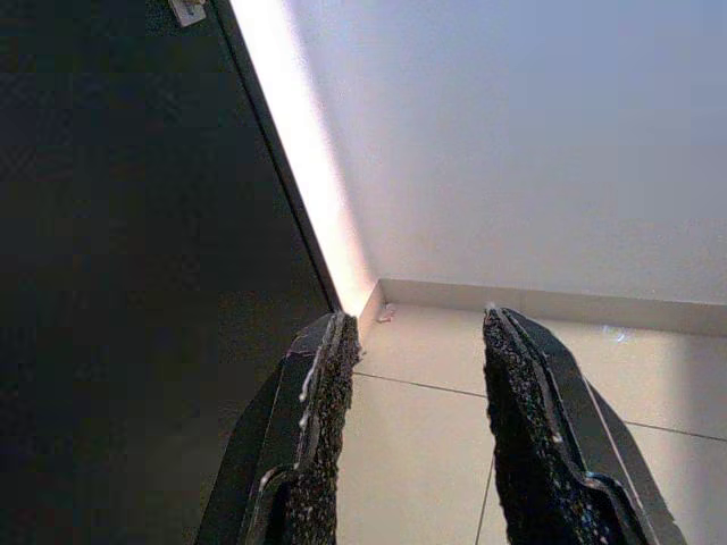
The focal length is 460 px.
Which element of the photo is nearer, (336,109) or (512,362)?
(512,362)

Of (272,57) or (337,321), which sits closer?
(337,321)

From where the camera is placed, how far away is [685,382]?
3.008 feet

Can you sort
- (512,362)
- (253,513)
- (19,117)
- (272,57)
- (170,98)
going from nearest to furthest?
(253,513) < (512,362) < (19,117) < (170,98) < (272,57)

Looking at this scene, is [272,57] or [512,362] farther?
[272,57]

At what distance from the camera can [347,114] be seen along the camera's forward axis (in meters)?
0.952

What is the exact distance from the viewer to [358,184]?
1.052 meters

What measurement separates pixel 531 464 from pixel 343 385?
0.044m

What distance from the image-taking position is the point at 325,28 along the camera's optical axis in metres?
0.860

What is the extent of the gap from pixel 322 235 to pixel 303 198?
0.315 feet

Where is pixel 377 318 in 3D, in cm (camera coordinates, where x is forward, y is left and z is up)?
(120.8, -2.7, -12.3)

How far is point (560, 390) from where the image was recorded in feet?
0.248

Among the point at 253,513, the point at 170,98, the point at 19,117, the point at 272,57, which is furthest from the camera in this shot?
the point at 272,57

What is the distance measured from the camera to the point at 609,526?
6.3cm

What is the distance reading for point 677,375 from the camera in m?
0.931

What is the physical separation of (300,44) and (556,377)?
925 millimetres

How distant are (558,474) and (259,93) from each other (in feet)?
2.651

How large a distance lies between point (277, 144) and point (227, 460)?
807 millimetres

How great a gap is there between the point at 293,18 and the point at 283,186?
311 mm

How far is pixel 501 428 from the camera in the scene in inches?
3.56

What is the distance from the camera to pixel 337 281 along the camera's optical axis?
1.041m

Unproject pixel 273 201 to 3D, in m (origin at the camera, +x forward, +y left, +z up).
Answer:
(0.830, 0.168, 0.125)

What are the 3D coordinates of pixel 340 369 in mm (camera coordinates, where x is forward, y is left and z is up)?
(100, 6, -21)
